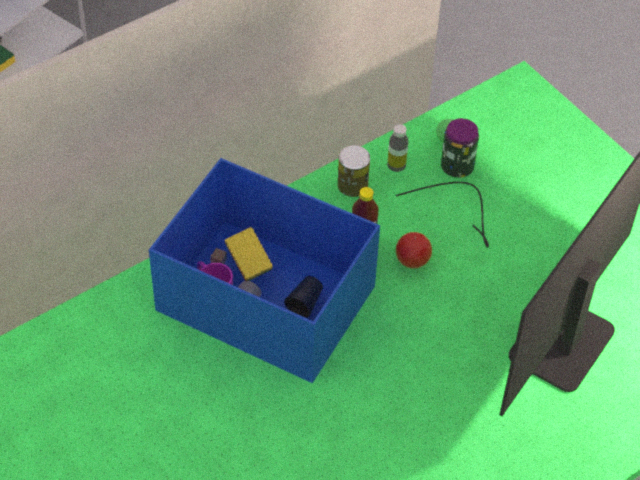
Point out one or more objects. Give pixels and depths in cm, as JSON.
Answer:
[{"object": "can", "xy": [353, 170], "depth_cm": 339.5}, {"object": "sponge", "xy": [248, 254], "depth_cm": 324.2}]

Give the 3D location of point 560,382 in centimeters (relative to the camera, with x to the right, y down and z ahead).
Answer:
(52.1, 30.9, 314.9)

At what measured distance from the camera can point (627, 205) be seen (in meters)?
3.10

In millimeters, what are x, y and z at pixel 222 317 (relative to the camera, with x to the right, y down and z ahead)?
(-210, 167, 3133)

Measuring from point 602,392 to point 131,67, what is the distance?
1315 mm

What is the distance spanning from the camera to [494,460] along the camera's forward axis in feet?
9.96

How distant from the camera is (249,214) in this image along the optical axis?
3.34 metres

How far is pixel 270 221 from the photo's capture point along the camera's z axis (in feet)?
10.90

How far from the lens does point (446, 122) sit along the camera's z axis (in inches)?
139.83

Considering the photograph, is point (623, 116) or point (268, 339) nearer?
point (268, 339)

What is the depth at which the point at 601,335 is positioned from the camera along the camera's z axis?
10.593ft

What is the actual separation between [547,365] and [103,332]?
3.212ft

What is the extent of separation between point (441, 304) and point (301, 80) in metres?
0.87

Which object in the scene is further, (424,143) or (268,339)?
(424,143)

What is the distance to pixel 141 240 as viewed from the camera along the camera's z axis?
153.85 inches

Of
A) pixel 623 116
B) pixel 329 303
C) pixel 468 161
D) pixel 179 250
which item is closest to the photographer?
pixel 329 303

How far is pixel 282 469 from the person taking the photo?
9.882ft

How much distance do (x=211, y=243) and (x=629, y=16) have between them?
7.394 ft
